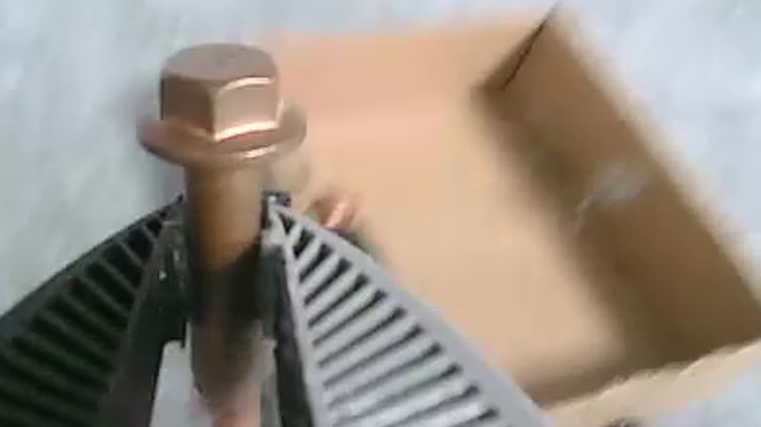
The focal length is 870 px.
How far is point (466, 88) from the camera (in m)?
0.396
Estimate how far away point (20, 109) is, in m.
0.358
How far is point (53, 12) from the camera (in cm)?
40.4
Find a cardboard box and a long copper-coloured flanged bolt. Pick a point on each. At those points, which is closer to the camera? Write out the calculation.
Cardboard box: at (521, 204), depth: about 36.7 cm
Long copper-coloured flanged bolt: at (224, 123), depth: about 10.8 cm
Comparison: 10.8 < 36.7
Closer: long copper-coloured flanged bolt
